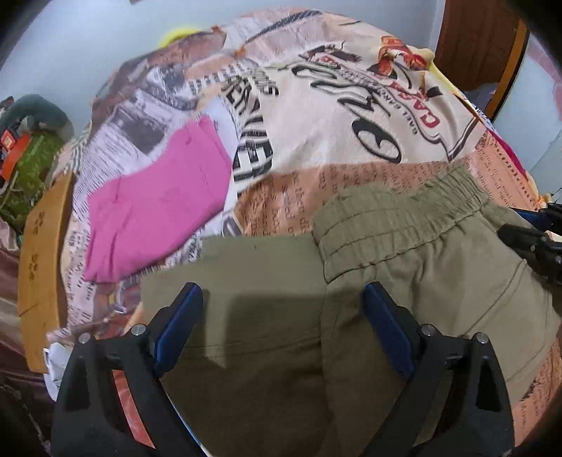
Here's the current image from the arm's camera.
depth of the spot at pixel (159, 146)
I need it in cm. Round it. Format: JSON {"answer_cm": 32}
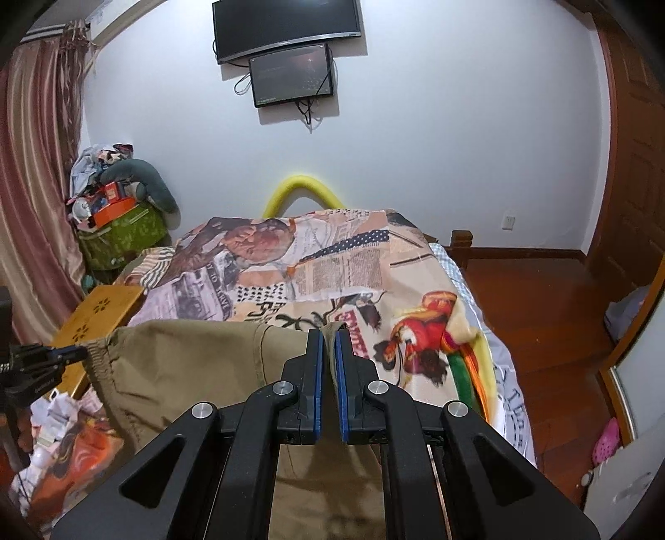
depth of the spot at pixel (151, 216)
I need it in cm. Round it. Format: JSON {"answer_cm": 140}
